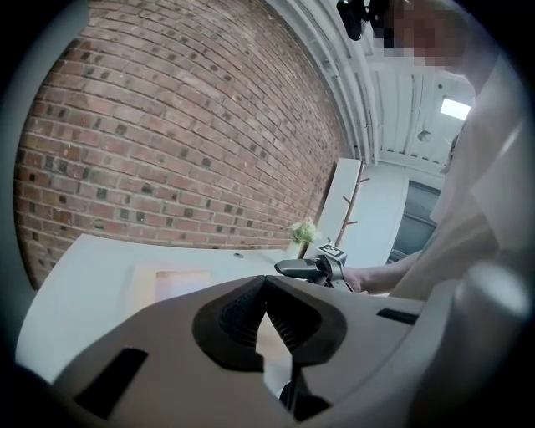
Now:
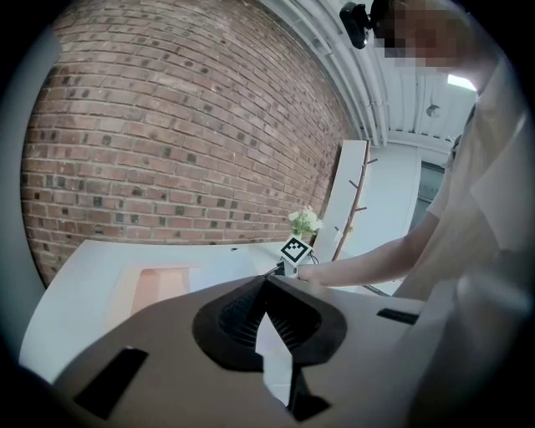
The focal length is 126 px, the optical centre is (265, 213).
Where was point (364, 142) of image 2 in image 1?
[358, 161]
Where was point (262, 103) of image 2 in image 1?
[274, 118]
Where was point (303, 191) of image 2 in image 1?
[300, 203]
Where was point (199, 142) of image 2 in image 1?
[215, 148]
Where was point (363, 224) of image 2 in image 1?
[353, 237]
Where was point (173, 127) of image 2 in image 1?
[192, 129]
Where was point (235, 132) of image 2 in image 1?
[248, 143]
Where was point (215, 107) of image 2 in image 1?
[233, 116]
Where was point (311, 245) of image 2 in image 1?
[303, 254]
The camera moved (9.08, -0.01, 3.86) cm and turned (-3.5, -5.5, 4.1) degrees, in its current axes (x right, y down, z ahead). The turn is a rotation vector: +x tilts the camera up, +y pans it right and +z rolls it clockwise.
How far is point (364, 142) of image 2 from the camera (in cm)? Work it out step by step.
Same point in image 1: (358, 161)
Lens distortion: too large to triangulate
Depth by eye ≈ 100.4 cm
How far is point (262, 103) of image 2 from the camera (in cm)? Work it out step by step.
Same point in image 1: (274, 118)
Lens distortion: too large to triangulate
Depth by eye ≈ 57.4 cm
